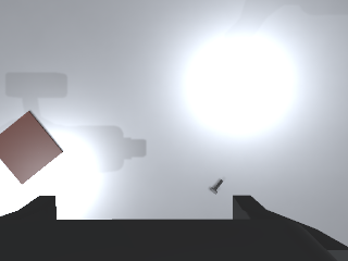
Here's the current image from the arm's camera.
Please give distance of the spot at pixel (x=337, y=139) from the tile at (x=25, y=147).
Approximately 38.4 cm.
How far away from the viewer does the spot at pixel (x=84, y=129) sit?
Approximately 36.5 cm.
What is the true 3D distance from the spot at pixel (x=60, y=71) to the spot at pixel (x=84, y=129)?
Approximately 7.7 cm.
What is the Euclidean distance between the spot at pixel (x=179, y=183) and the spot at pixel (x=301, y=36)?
Approximately 23.2 cm.
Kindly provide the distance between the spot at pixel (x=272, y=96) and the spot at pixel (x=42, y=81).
Approximately 28.1 cm.
